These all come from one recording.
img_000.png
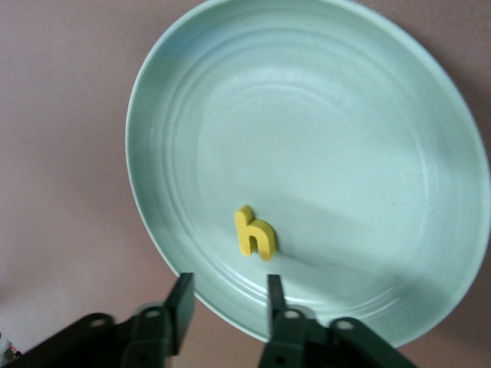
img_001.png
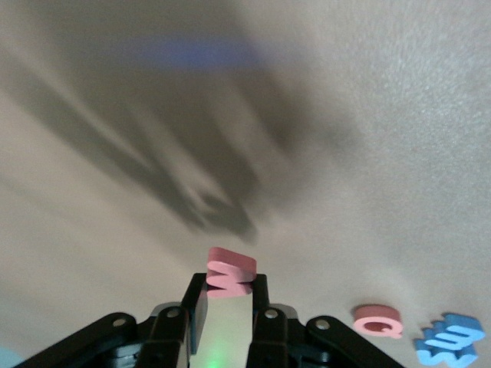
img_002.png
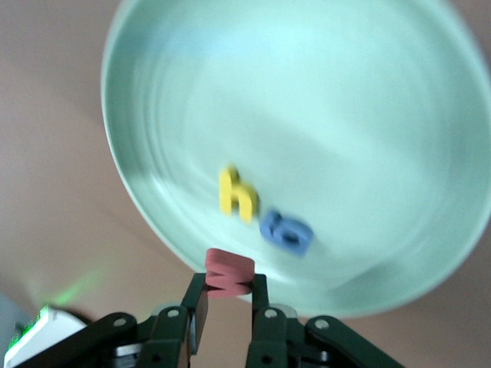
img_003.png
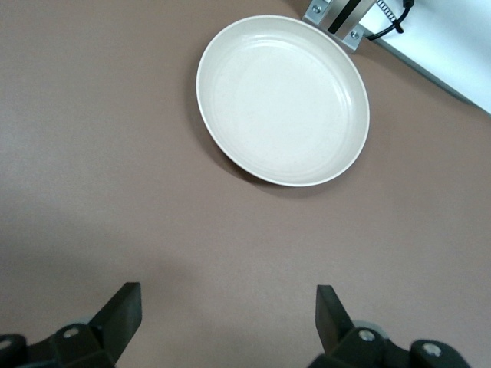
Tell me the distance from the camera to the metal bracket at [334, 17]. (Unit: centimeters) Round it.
36 cm
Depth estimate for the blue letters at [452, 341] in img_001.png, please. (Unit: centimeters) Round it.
21 cm
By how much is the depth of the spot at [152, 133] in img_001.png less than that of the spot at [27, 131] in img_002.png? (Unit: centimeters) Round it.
14 cm
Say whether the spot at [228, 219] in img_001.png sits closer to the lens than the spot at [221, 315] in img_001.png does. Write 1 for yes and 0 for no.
1
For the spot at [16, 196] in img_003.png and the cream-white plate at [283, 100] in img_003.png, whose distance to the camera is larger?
the cream-white plate at [283, 100] in img_003.png
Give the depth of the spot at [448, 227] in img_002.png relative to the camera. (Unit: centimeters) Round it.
13 cm
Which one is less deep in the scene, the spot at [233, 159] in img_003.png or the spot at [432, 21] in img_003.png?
the spot at [233, 159] in img_003.png
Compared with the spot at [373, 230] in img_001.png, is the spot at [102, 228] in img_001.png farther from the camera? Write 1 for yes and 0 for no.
1
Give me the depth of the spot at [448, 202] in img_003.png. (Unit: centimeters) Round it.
38 cm
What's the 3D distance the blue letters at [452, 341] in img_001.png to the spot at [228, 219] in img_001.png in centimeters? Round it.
18 cm
